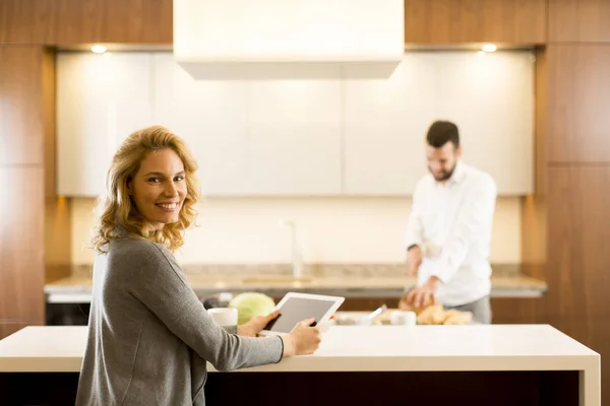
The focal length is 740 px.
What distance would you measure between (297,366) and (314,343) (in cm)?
8

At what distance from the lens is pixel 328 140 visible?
182 inches

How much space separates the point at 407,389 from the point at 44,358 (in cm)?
110

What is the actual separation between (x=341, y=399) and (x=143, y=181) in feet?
3.14

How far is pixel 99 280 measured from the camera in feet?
6.16

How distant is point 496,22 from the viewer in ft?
14.5

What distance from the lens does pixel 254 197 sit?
5.04 meters

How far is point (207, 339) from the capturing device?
1.83m

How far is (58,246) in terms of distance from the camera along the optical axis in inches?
186

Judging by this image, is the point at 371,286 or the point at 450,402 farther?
the point at 371,286

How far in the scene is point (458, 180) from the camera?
4.12 meters

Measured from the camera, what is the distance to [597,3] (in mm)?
4402

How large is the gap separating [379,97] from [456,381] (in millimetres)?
2592

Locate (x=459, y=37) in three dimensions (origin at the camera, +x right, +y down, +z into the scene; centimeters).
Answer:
(92, -100, 443)

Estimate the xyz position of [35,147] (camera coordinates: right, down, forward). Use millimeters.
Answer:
(-1629, -334, 4461)

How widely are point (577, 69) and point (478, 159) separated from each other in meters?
0.79

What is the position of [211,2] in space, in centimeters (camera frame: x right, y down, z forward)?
(-31, -67, 247)

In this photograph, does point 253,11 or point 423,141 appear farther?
point 423,141

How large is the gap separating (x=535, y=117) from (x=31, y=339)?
337cm

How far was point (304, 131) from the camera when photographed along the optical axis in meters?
4.63
